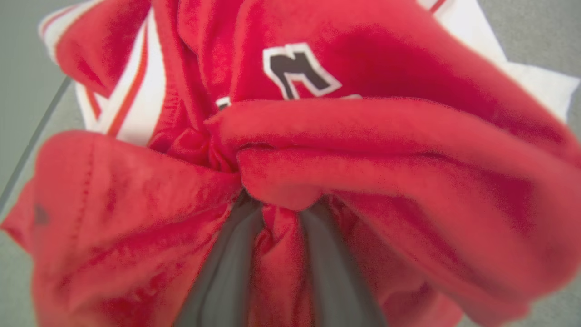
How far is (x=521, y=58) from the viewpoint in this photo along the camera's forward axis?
120 mm

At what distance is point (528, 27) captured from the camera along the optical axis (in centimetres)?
12.5

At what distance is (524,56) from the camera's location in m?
0.121

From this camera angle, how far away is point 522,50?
0.122 metres
